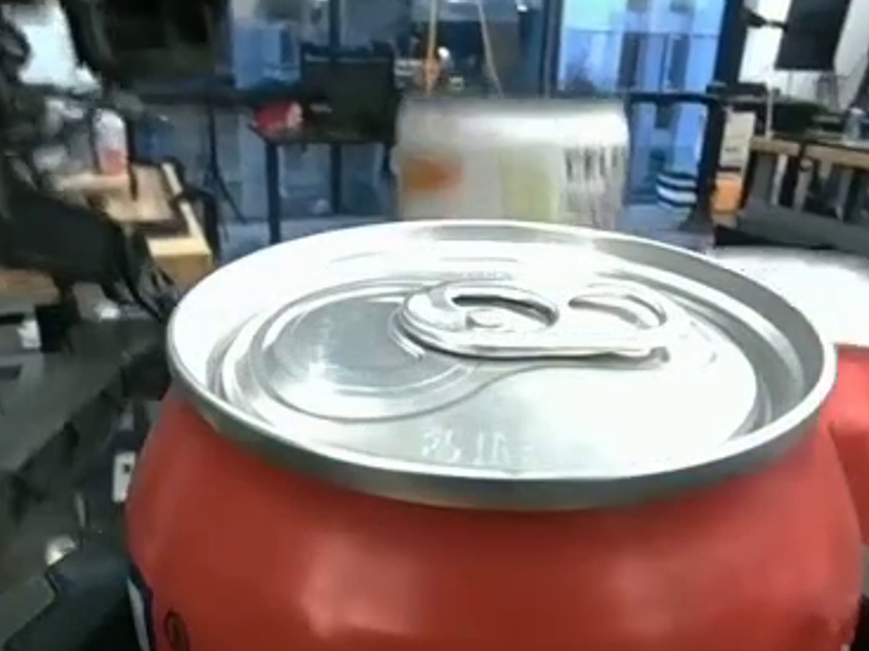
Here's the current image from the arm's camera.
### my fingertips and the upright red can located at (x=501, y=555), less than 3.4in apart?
Yep

